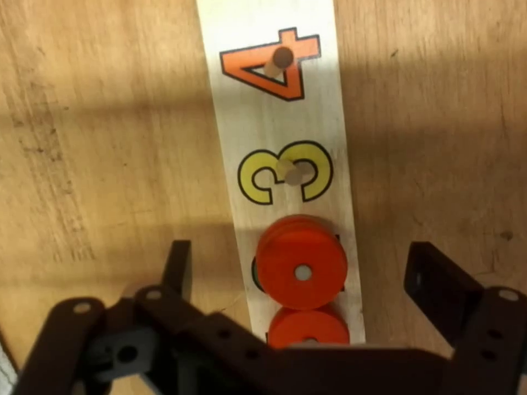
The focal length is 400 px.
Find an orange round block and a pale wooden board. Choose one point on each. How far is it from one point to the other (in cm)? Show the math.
Orange round block: pixel (302, 259), depth ≈ 16.3 cm
Pale wooden board: pixel (265, 122), depth ≈ 17.8 cm
Difference across the image ≈ 6.0 cm
Depth difference = 17.8 - 16.3 = 1.5 cm
Straight-line distance = sqrt(difference across the image^2 + depth difference^2) = sqrt(6.0^2 + 1.5^2) = 6.2 cm
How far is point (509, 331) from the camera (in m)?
0.092
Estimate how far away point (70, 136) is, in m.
0.190
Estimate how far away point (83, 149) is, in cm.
19.1
